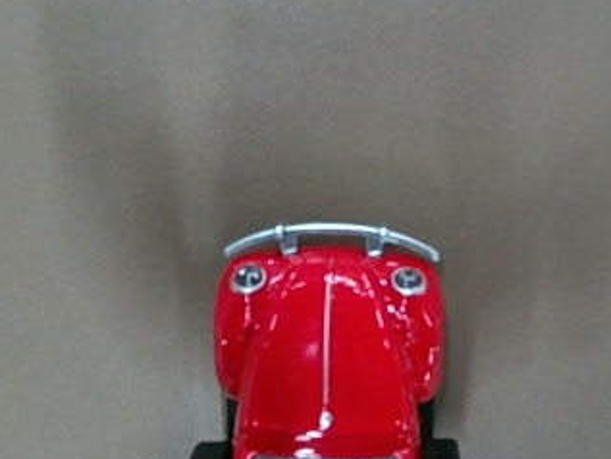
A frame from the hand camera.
Work out how far the toy @ <328, 386> is from the camera's viewpoint. (Unit: millimetres)
132 millimeters
Pixel <536, 332> is how far from the camera, in millimetres?
160 millimeters
So is pixel <571, 436> further from the camera than 300 millimeters, would you say?
No
Distance of pixel <482, 296> from the lens, in millimetres?
159 millimeters
Less than 240 millimeters between the lens and pixel <513, 419>?
Yes
